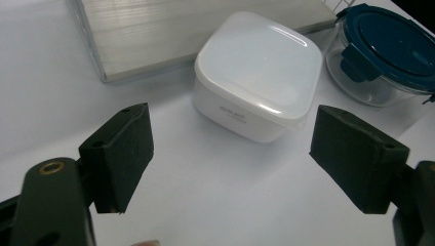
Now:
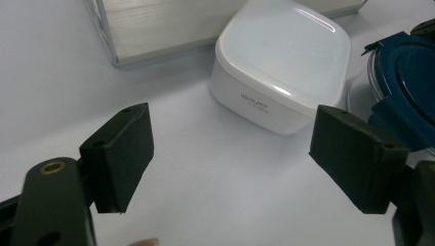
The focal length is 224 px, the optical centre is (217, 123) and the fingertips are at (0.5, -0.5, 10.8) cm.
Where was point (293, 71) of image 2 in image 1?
[267, 84]
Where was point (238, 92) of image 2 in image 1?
[217, 104]
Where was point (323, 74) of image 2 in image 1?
[295, 86]
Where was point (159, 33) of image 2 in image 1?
[145, 50]
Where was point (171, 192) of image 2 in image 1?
[156, 199]
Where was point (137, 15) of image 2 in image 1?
[125, 35]
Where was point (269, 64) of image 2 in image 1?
[244, 78]
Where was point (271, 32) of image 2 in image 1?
[247, 48]
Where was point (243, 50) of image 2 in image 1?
[220, 66]
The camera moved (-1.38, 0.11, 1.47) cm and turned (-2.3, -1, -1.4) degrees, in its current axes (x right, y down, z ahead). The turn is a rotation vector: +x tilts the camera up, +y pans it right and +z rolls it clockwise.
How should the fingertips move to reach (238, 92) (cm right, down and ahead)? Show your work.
Same point in image 1: (217, 104)
Lens distortion: small
Corrected for the turn = (217, 104) rotated by (2.3, 1, 1.4) degrees = (221, 95)
Disparity in x = 221 - 238 = -17 px
Pixels from centre = 221 - 217 = 4 px
Depth = (focal length × move right - pixels from centre × move ahead) / disparity = (224 × (-1.38) - 4 × 1.47) / (-17) = (-309.12 - 5.88) / (-17) = -315 / (-17) = 18.5 cm
Right of the camera = (x - centre x) × depth / focal length = (238 - 217) × 18.5 / 224 = 1.7 cm
Down from the camera = (y - centre y) × depth / focal length = (92 - 123) × 18.5 / 224 = -2.6 cm
From the fingertips = (right, down, depth) - fingertips = (1.7, -2.6, 18.5) - (0.5, -0.5, 10.8) = (1.2, -2.1, 7.7) cm
If I closed now, would that point be between the fingertips? no
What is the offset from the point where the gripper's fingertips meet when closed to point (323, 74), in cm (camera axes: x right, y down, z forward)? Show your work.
Same point in image 1: (295, 86)
Lens distortion: small
Corrected for the turn = (295, 86) rotated by (2.3, 1, 1.4) degrees = (301, 78)
Disparity in x = 301 - 323 = -22 px
Pixels from centre = 301 - 217 = 84 px
Depth = (focal length × move right - pixels from centre × move ahead) / disparity = (224 × (-1.38) - 84 × 1.47) / (-22) = (-309.12 - 123.48) / (-22) = -432.6 / (-22) = 19.7 cm
Right of the camera = (x - centre x) × depth / focal length = (323 - 217) × 19.7 / 224 = 9.3 cm
Down from the camera = (y - centre y) × depth / focal length = (74 - 123) × 19.7 / 224 = -4.3 cm
From the fingertips = (right, down, depth) - fingertips = (9.3, -4.3, 19.7) - (0.5, -0.5, 10.8) = (8.8, -3.8, 8.9) cm
If I closed now, would that point be between the fingertips? no
